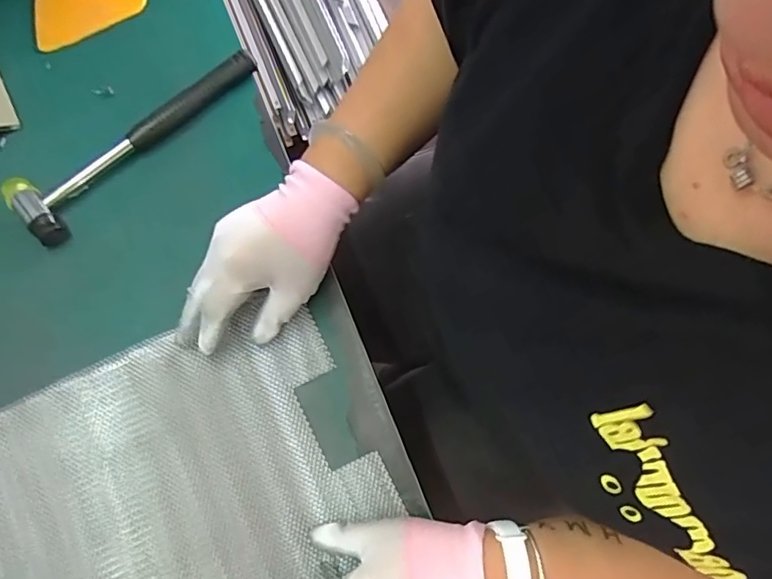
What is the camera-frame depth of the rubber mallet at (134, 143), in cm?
48.5
